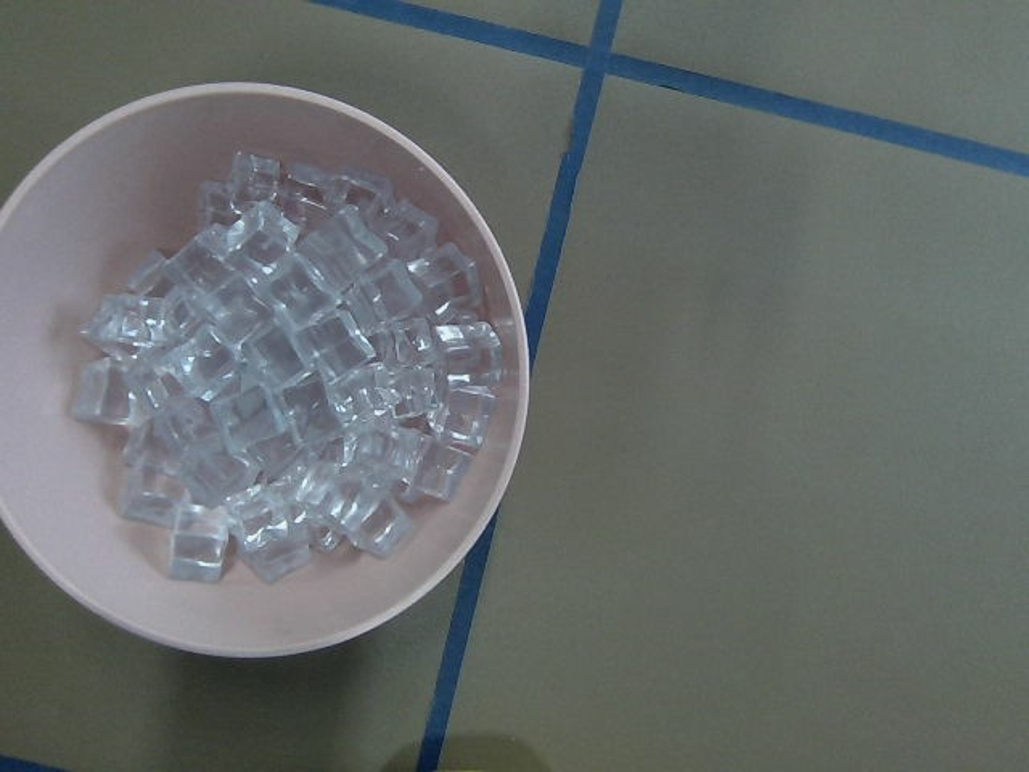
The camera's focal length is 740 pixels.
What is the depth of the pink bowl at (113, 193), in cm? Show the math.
Actual size ≈ 20.0 cm
Edge pixels: (264, 86), (264, 655)
Apparent size = 655 - 86 = 569 px
Distance = focal length × actual size / apparent size = 740 × 20.0 / 569 = 26.0 cm
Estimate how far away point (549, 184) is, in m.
0.351
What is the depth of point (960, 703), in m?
0.365
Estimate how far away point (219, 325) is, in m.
0.299
